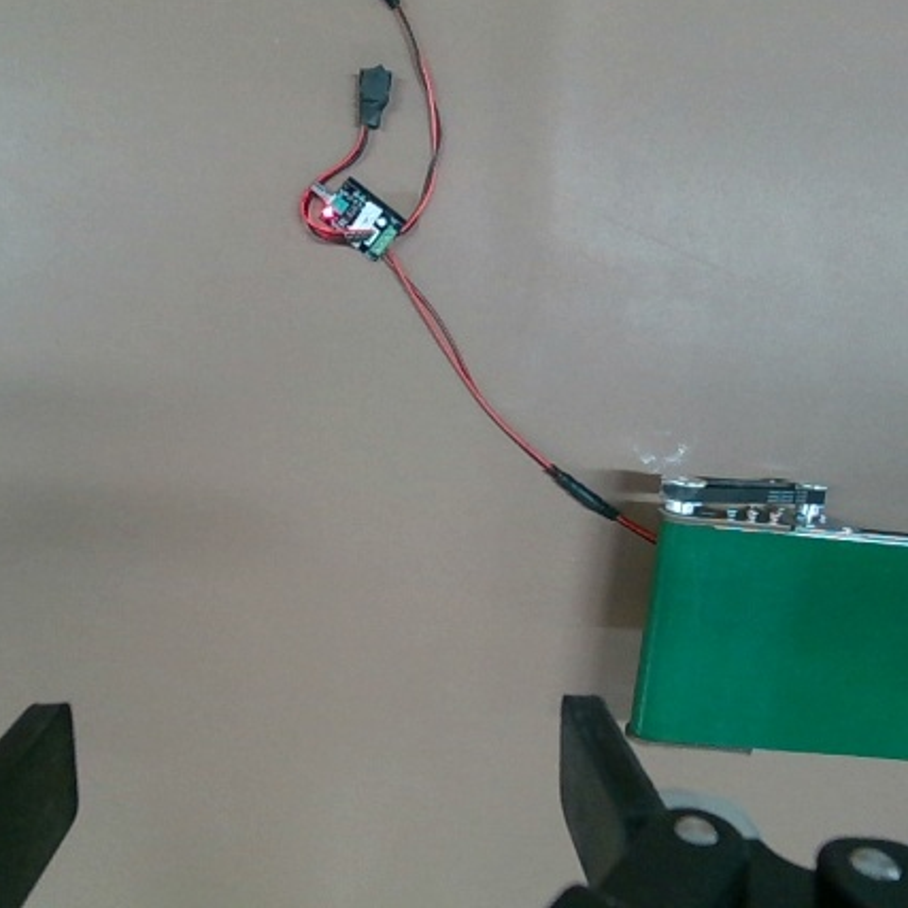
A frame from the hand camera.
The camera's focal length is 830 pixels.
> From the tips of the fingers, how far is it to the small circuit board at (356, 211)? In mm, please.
430 mm from the fingertips.
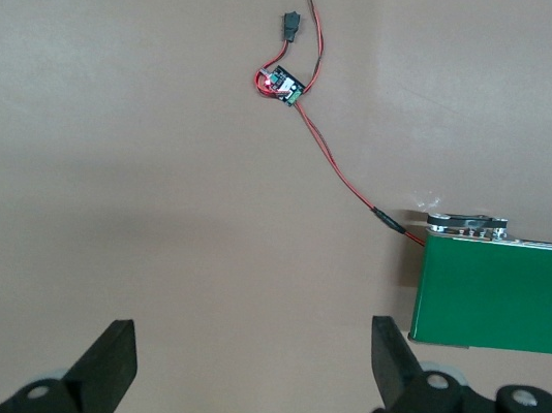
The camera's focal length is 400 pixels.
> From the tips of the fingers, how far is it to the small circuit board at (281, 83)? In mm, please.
430 mm from the fingertips.
